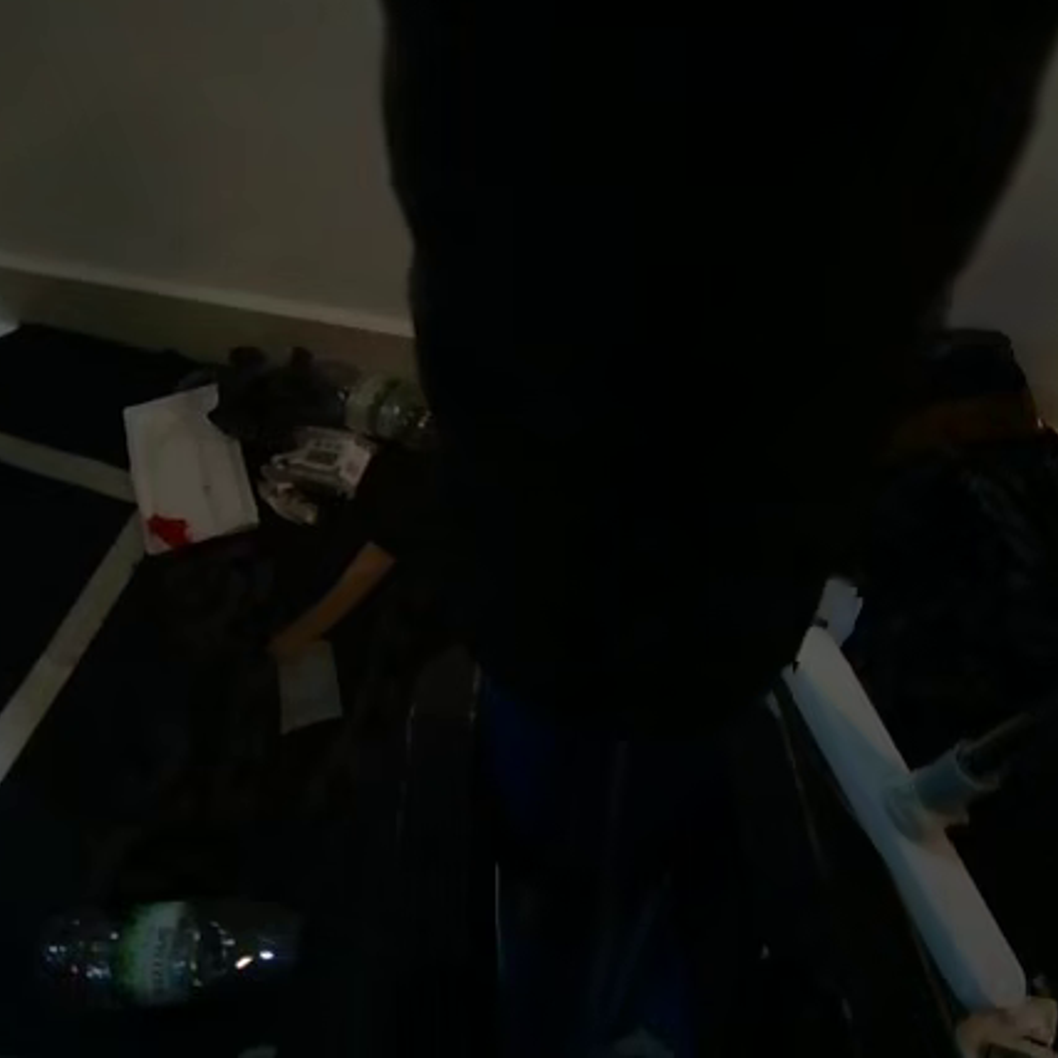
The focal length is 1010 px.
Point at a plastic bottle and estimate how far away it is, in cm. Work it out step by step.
Position in the image: (164, 952)
Edges: (40, 960), (295, 947)
Size in the image = sqrt((295 - 40)^2 + (960 - 947)^2) = 255 px
True size ≈ 16.6 cm
Distance from the camera = focal length * true size / size in the image = 1010 * 16.6 / 255 = 65.7 cm
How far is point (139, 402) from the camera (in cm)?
99.5
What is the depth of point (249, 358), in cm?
93.5
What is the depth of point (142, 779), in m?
0.728
